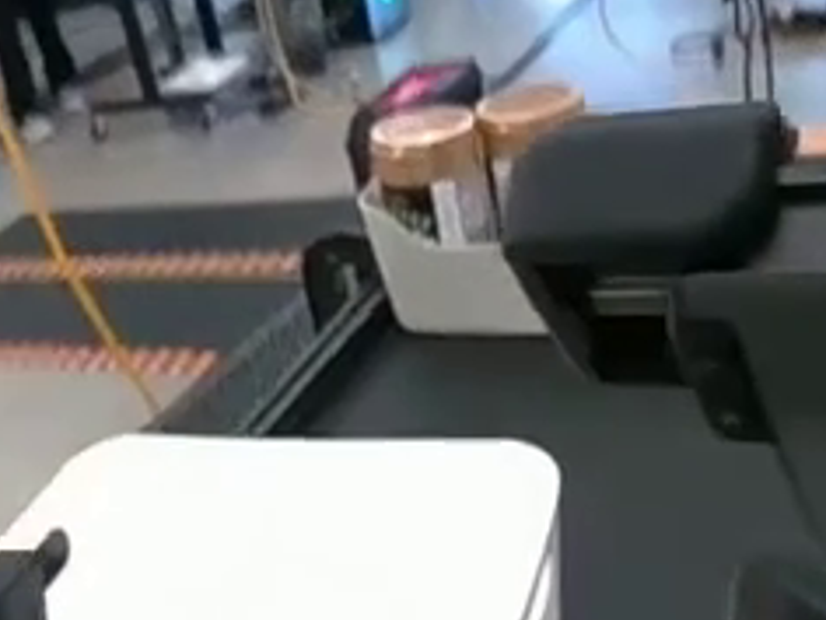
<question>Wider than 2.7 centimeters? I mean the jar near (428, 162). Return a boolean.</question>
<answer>True</answer>
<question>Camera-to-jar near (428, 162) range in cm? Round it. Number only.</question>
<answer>61</answer>
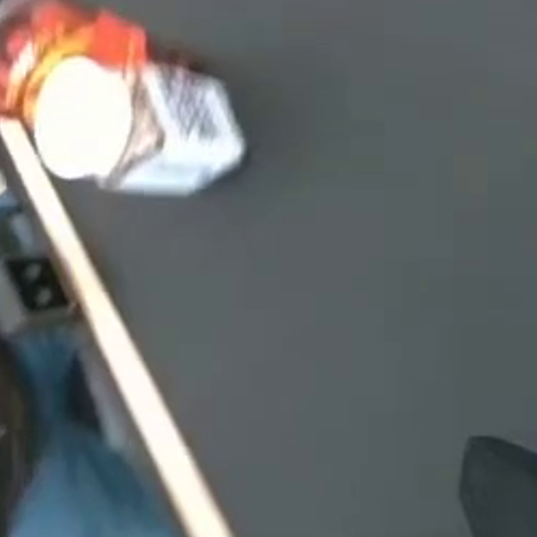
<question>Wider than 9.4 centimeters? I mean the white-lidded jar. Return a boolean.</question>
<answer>False</answer>
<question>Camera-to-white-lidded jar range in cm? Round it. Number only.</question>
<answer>30</answer>
